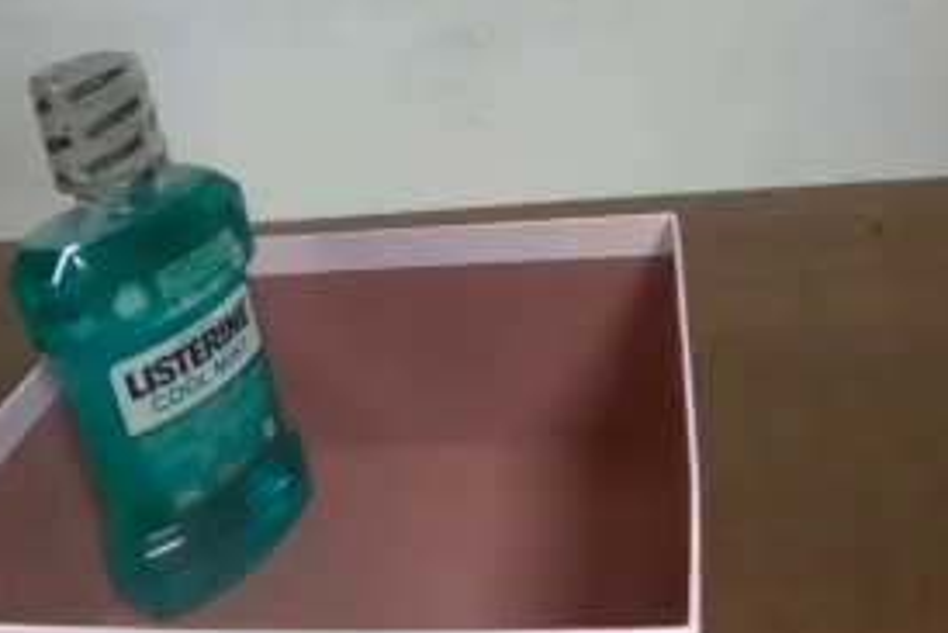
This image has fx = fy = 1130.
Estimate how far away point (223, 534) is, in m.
0.366
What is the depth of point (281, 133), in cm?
63.6
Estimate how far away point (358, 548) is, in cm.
39.2
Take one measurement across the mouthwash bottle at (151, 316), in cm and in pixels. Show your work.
Real size ≈ 17.4 cm
Endpoints: (67, 65), (239, 580)
Apparent size = √((239 − 67)² + (580 − 65)²) = 543 px
